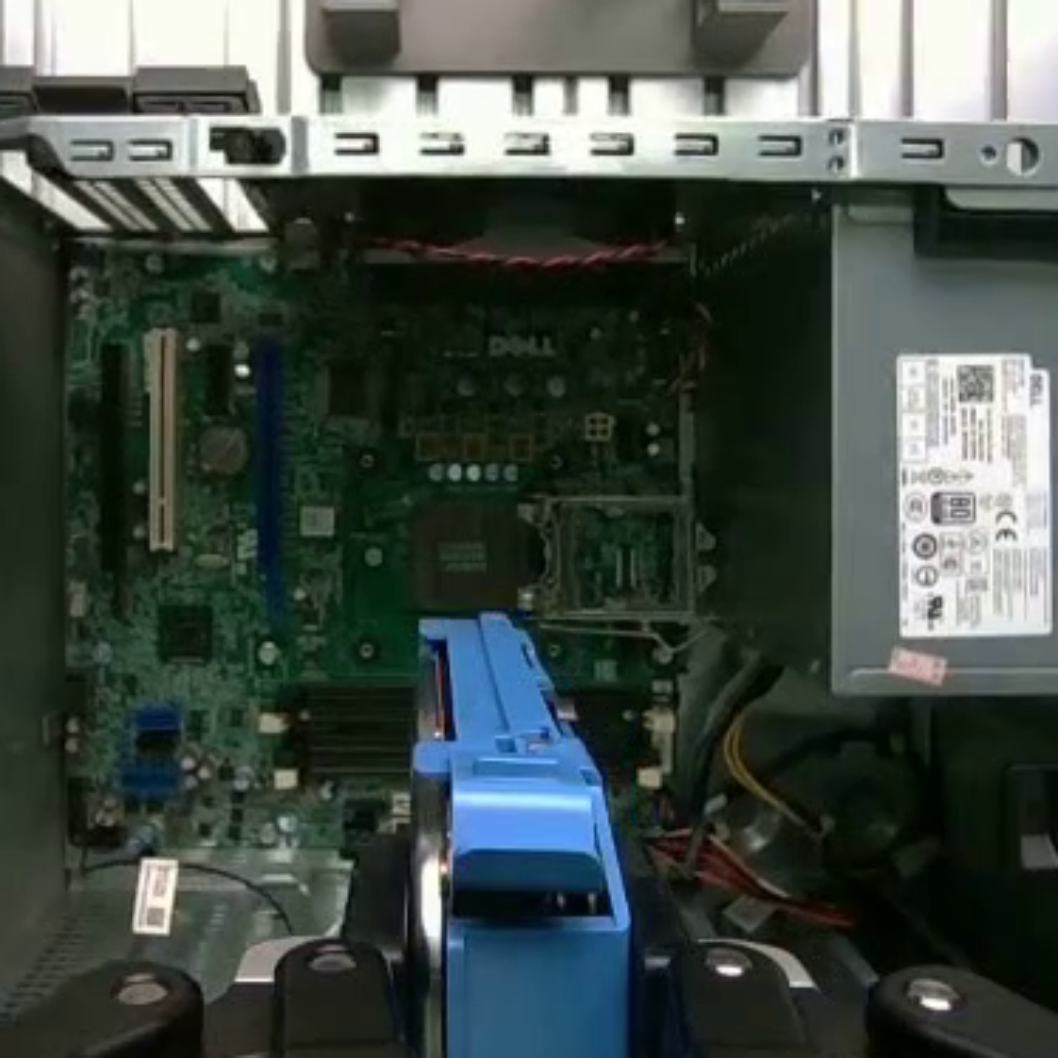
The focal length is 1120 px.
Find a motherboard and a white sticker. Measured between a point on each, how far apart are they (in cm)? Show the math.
Motherboard: pixel (323, 459), depth ≈ 44.7 cm
White sticker: pixel (971, 408), depth ≈ 30.5 cm
Gap across the image ≈ 19.1 cm
Depth gap = 44.7 - 30.5 = 14.2 cm
Straight-line distance = √(gap across the image² + depth gap²) = √(19.1² + 14.2²) = 23.8 cm
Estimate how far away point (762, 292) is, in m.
0.366
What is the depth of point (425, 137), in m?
0.288
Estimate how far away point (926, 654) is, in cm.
30.5
